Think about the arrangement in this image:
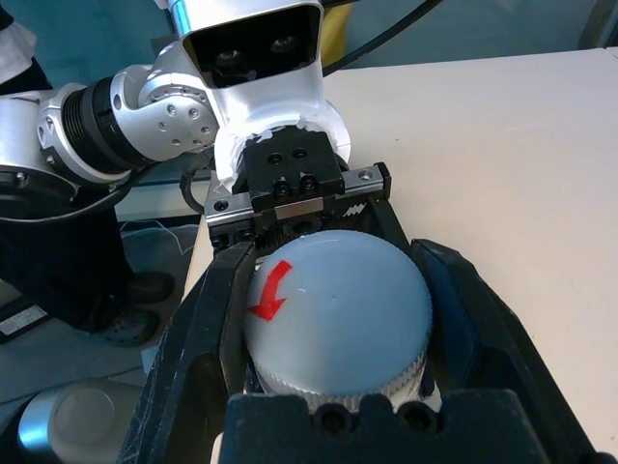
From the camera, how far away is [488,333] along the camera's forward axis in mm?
85

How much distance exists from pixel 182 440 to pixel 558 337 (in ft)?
1.027

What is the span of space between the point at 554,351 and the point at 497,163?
9.32 inches

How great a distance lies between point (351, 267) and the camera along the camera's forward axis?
0.360 ft

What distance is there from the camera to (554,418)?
67mm

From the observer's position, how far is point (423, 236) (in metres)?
0.372

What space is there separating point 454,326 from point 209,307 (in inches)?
2.38

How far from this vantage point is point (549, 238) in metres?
0.358

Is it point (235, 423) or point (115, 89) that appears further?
point (115, 89)

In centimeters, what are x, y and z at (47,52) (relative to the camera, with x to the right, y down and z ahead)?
(-76.3, -53.1, 111.8)

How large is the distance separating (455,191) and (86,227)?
0.890 meters

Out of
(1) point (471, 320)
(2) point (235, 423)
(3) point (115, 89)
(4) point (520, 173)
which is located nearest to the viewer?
(2) point (235, 423)

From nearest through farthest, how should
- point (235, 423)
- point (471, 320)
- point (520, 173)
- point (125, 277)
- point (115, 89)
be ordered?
point (235, 423), point (471, 320), point (115, 89), point (520, 173), point (125, 277)

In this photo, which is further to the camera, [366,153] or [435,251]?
[366,153]

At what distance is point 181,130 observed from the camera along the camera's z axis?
10.25 inches

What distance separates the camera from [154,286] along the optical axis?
1.204 metres

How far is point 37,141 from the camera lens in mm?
266

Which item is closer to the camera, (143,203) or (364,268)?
(364,268)

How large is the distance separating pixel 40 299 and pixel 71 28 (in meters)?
0.772

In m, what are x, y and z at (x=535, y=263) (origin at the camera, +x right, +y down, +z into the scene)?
(0.208, 0.029, 0.339)

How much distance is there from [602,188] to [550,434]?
44.1 centimetres

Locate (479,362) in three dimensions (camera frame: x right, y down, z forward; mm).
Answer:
(38, 29, 83)

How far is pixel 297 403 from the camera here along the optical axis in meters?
0.061
